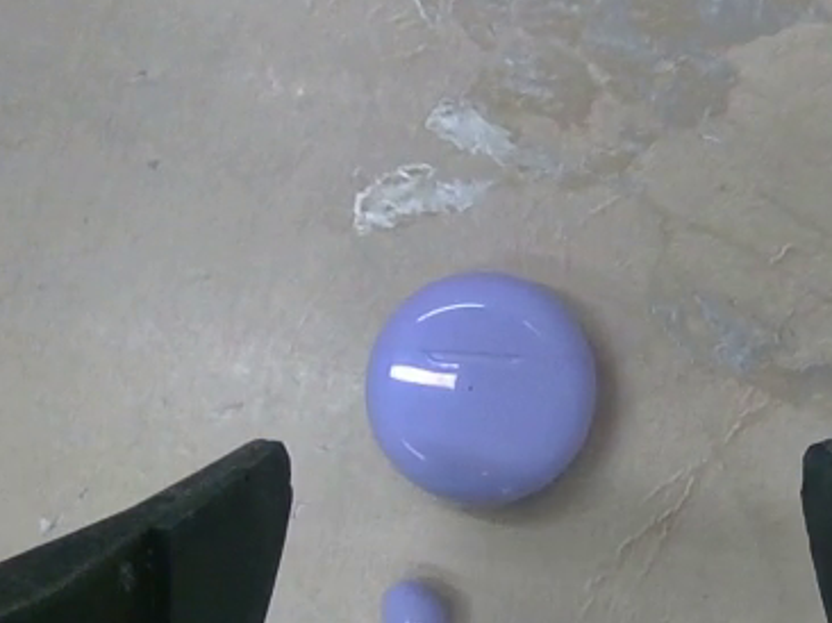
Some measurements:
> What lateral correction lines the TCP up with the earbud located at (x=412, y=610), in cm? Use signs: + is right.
-2.9
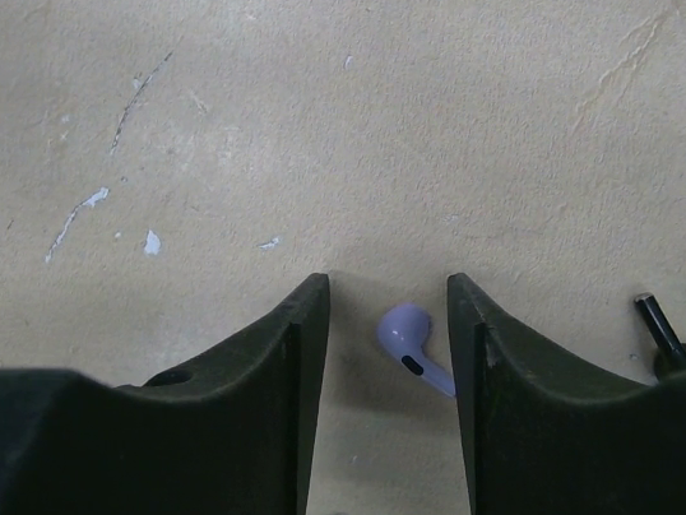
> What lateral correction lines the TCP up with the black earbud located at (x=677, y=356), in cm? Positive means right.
+8.3
